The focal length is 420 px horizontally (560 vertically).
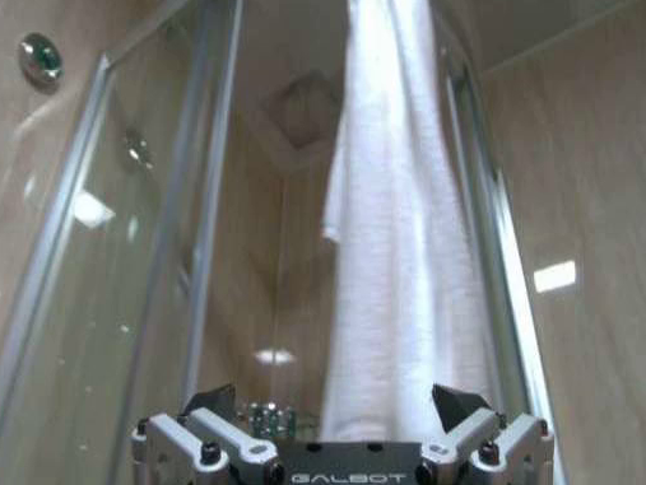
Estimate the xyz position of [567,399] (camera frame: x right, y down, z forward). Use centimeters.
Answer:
(61.9, 29.8, 104.6)

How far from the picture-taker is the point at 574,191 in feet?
4.038

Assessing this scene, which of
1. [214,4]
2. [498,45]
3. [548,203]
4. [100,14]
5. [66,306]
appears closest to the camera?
[66,306]

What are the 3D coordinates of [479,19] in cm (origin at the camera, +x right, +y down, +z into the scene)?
(52.0, -55.7, 140.1)

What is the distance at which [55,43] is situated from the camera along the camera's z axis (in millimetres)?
993

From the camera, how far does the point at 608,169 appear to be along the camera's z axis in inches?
47.31

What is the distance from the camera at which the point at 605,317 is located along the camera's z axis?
106.9 cm

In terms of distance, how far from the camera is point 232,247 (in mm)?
1485

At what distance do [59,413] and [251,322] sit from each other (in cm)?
83.0

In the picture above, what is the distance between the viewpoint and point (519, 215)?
1291 millimetres

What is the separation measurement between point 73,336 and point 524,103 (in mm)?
1424

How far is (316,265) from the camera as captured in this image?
1.617 m

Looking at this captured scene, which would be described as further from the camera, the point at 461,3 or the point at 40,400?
the point at 461,3

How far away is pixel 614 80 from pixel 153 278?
1.396 m

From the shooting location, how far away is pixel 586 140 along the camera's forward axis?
4.158 ft

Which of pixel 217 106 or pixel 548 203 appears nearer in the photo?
pixel 217 106

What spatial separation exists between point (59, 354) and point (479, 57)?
1438mm

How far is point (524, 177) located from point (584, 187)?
16.8cm

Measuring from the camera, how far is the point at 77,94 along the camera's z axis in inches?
40.07

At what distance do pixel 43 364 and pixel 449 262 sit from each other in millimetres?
735

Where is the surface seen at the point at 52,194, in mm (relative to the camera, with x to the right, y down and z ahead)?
(-600, -81, 897)

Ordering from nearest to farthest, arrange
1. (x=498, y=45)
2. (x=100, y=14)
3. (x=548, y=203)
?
(x=100, y=14) < (x=548, y=203) < (x=498, y=45)

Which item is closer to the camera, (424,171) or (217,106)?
(424,171)
